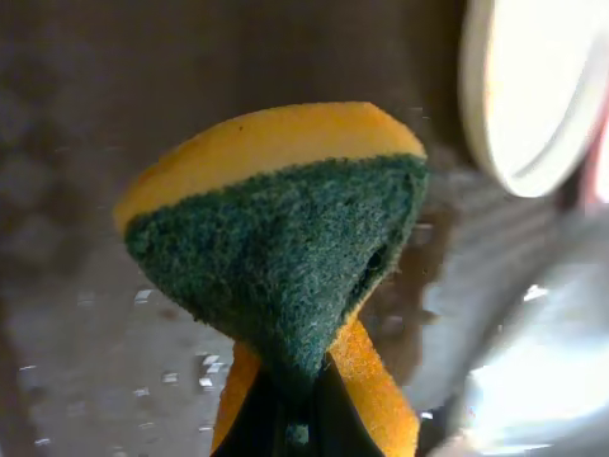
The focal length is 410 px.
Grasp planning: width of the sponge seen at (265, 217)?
5.4 cm.
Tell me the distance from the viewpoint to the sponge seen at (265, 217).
6.9 cm.
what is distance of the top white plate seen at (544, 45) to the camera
28.1 cm.
